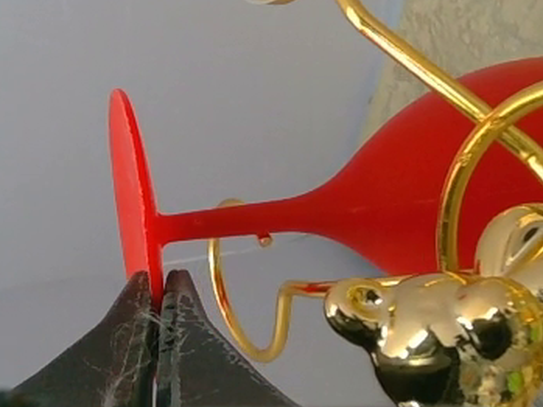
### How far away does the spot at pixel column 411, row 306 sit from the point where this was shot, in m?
It's roughly 0.08 m from the lens.

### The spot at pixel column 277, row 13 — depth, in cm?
It's about 50 cm away.

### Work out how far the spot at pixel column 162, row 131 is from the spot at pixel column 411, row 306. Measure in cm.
~45 cm

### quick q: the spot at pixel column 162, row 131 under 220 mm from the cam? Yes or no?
No.

